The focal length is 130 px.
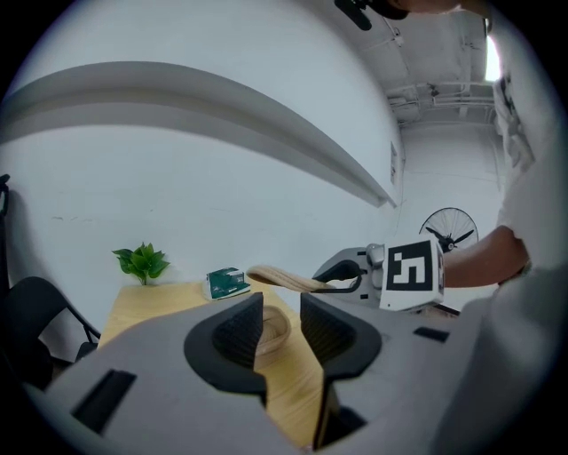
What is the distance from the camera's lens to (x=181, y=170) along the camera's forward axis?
1.341 feet

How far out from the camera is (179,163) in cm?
40.0

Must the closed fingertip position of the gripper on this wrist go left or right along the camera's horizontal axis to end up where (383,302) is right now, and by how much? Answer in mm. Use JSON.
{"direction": "right", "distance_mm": 106}

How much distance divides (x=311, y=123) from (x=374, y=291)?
0.68m

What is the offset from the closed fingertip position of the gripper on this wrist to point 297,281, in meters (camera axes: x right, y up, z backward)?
(0.015, -0.035, -0.101)

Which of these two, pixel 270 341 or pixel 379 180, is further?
pixel 379 180

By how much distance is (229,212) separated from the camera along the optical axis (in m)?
0.56

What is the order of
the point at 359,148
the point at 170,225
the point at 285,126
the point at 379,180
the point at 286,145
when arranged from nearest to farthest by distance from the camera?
the point at 170,225
the point at 285,126
the point at 286,145
the point at 359,148
the point at 379,180

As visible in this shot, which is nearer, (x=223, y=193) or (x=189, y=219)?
(x=189, y=219)

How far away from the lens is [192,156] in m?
0.42

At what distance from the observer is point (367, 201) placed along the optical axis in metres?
1.43

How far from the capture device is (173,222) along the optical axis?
16.80 inches

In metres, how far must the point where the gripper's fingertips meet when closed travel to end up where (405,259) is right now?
0.13

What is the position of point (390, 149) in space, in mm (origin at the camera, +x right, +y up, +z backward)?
(1496, 1089, -1419)

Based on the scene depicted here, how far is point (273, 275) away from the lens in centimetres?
21.0

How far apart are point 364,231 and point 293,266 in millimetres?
1141

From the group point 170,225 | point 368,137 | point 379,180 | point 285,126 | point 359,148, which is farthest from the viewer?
point 379,180

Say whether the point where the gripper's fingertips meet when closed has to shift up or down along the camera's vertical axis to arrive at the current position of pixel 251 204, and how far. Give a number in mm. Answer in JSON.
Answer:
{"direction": "up", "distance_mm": 160}

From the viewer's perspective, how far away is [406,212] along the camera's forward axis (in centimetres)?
192.0

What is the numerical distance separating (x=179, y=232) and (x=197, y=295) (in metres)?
0.25

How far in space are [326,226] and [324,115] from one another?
28.46 inches

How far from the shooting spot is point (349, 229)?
4.020 ft

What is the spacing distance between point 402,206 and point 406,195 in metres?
0.23

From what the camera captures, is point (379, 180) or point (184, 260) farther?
point (379, 180)

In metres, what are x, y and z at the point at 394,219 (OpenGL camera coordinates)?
(2.060, 0.160, -2.078)

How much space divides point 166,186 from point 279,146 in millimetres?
547

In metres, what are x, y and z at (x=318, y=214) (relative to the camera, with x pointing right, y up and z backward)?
(0.237, 0.090, -0.903)
